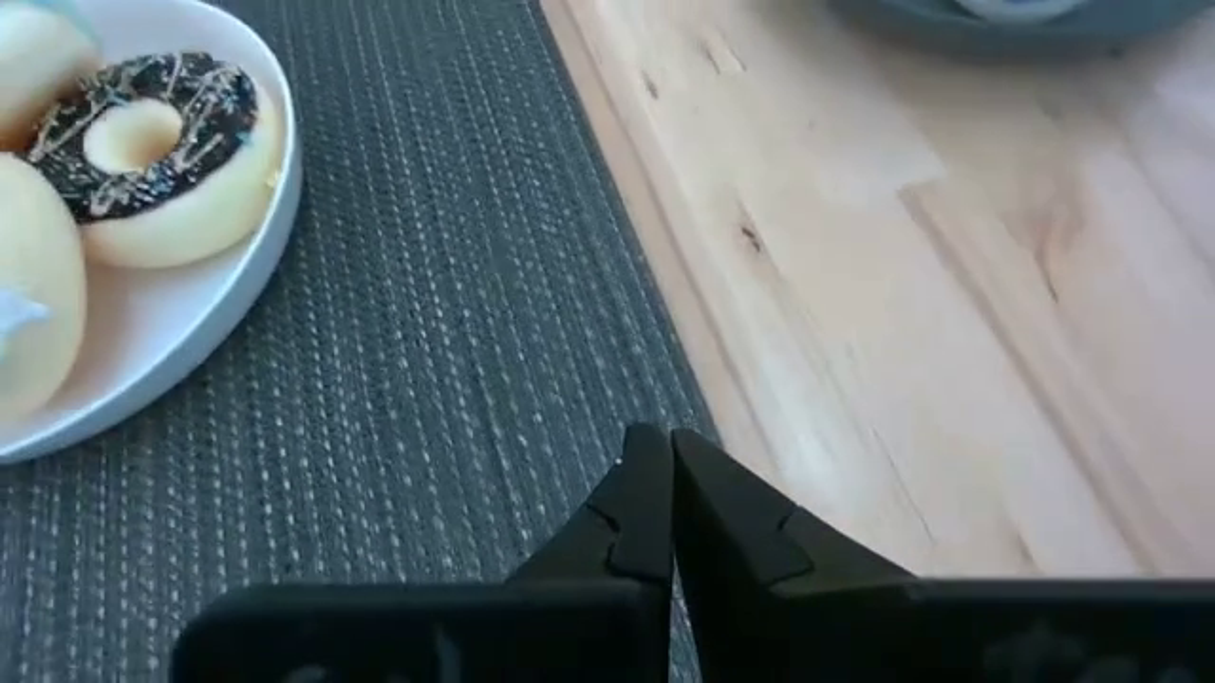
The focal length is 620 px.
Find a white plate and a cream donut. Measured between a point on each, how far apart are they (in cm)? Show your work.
White plate: pixel (166, 313), depth ≈ 20.6 cm
Cream donut: pixel (40, 236), depth ≈ 16.9 cm
Difference in the image plane ≈ 2.1 cm
Depth difference = 20.6 - 16.9 = 3.7 cm
Total distance = √(difference in the image plane² + depth difference²) = √(2.1² + 3.7²) = 4.3 cm
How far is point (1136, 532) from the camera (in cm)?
16.0
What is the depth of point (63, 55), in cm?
20.5
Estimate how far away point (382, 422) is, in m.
0.188
